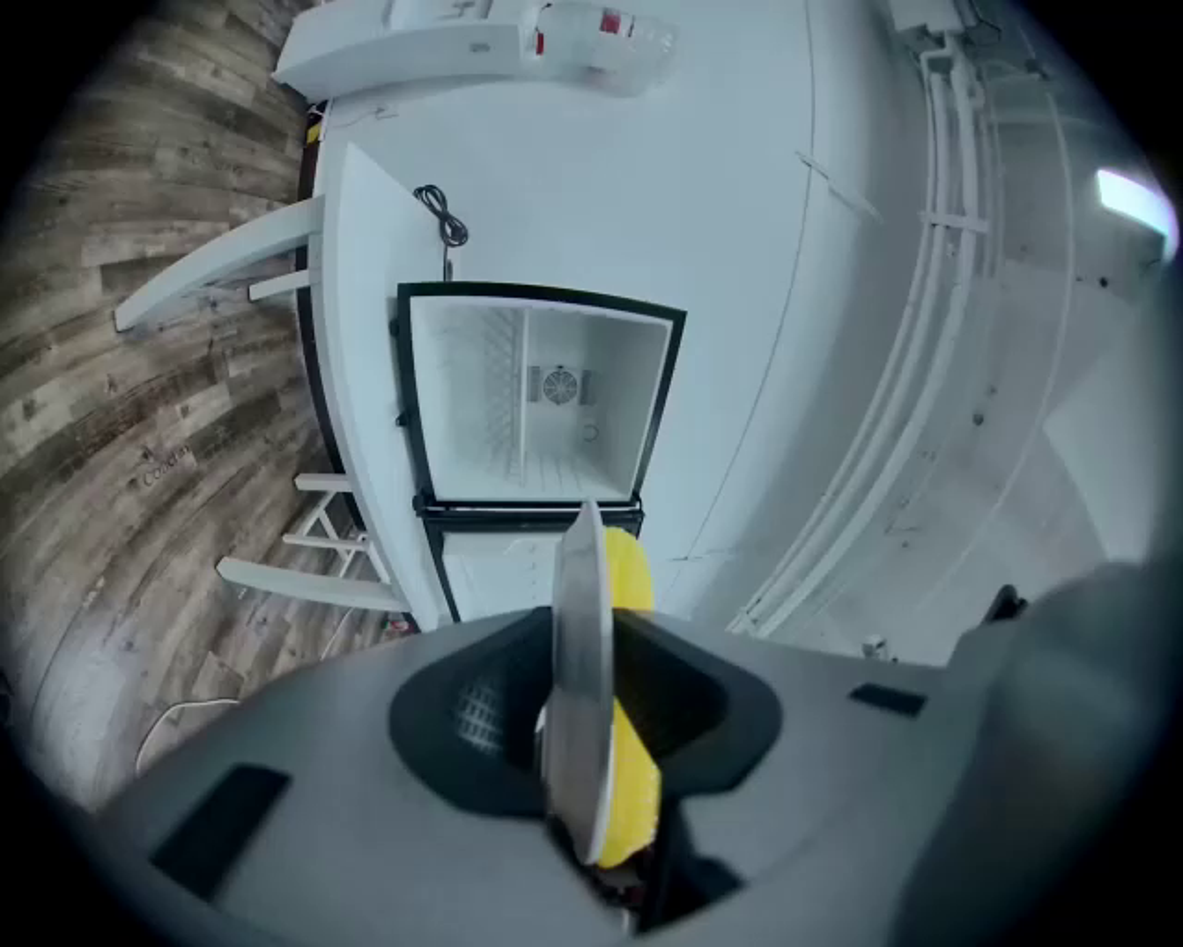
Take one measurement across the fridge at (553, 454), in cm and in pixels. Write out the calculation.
Real size ≈ 46.3 cm
Edge pixels: (412, 449), (650, 458)
Size in the image = √((650 − 412)² + (458 − 449)²) = 238 px
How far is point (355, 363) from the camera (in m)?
0.29
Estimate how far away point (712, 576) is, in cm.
221.0
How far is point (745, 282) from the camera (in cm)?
97.5
